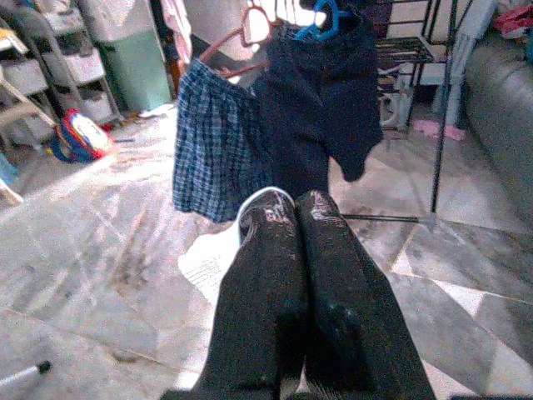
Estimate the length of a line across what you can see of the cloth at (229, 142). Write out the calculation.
True size ~ 15.8 cm
Edges: (176, 139), (262, 144)
Size in pixels = sqrt((262 - 176)**2 + (144 - 139)**2) = 86 px
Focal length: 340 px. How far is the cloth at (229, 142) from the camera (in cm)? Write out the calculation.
Distance = focal length * true size / size in pixels = 340 * 15.8 / 86 = 62.5 cm
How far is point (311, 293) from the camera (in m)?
0.06
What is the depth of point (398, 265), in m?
1.04
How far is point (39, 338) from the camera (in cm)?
96.8
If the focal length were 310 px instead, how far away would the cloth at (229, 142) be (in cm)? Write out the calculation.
Distance = focal length * true size / size in pixels = 310 * 15.8 / 86 = 57.0 cm
